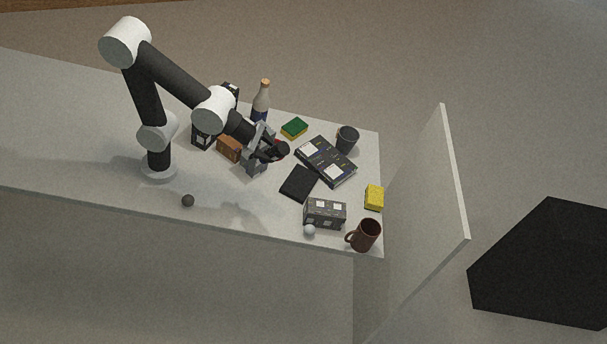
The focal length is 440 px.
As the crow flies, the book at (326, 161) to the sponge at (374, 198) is 0.22 m.
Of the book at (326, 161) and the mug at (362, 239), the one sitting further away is the book.
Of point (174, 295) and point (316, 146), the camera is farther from point (174, 295).
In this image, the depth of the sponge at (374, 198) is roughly 1.53 m.
